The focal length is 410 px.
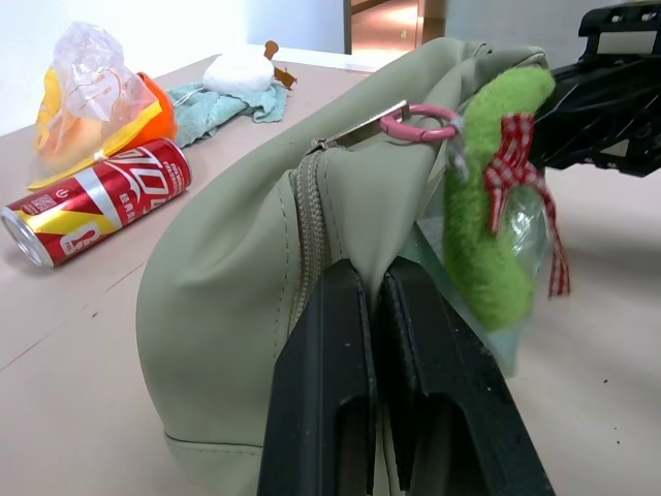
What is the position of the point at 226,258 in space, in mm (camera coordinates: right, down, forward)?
(-26, 2, 102)

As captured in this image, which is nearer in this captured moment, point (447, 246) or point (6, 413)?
point (447, 246)

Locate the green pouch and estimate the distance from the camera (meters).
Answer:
(258,258), 0.100 meters

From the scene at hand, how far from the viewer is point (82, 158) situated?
342 millimetres

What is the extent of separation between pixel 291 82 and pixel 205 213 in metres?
0.497

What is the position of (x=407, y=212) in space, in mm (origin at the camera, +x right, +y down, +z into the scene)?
(16, -8, 87)

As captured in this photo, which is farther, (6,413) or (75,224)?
(75,224)

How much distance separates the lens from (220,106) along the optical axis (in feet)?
1.609

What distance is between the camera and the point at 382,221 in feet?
0.287

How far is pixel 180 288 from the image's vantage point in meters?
0.103

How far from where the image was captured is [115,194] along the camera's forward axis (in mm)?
315

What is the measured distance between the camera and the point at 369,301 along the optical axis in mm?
85

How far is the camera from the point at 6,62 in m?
0.490

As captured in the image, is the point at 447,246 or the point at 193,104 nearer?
the point at 447,246

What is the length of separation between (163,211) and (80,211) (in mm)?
72

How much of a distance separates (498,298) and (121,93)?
0.326m

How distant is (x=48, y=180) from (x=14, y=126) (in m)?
0.231

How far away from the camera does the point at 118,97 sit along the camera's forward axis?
318mm
